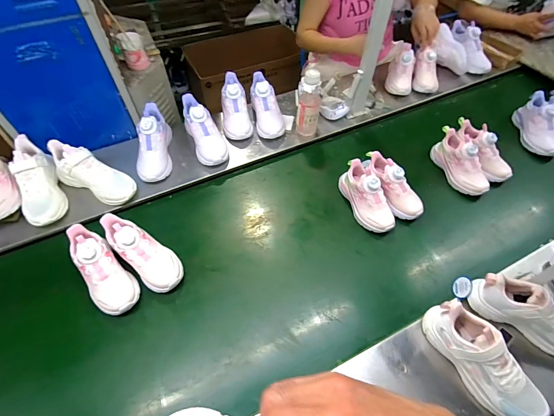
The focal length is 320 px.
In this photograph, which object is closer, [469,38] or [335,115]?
[335,115]

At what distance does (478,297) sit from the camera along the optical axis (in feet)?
2.127

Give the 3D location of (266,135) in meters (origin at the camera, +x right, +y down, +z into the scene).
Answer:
(-0.029, -0.213, 0.930)

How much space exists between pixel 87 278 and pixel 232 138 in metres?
0.508

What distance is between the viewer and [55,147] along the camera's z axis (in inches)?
30.49

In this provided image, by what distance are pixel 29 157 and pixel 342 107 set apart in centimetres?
84.4

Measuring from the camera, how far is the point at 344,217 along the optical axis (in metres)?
0.844

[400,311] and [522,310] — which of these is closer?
[522,310]

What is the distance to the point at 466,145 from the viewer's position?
86.3cm

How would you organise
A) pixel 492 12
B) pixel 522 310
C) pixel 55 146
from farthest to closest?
pixel 492 12 → pixel 55 146 → pixel 522 310

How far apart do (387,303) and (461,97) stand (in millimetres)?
886

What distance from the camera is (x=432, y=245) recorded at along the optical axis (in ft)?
2.649

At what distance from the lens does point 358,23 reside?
3.995 feet

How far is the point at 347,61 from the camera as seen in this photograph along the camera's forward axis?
130.7cm

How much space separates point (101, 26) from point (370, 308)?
863 mm

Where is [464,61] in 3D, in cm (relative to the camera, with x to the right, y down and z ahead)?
(68.7, -53.4, 114.6)

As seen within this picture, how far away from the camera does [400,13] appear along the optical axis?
2.001 m

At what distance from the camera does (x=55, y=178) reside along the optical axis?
826mm

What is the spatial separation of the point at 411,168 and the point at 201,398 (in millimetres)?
808

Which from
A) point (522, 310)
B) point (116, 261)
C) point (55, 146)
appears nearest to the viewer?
point (522, 310)

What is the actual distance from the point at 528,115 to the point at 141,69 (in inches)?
46.77

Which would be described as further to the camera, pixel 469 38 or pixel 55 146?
pixel 469 38

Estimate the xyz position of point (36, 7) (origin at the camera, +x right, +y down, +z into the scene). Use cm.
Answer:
(-46.6, -38.8, 62.4)
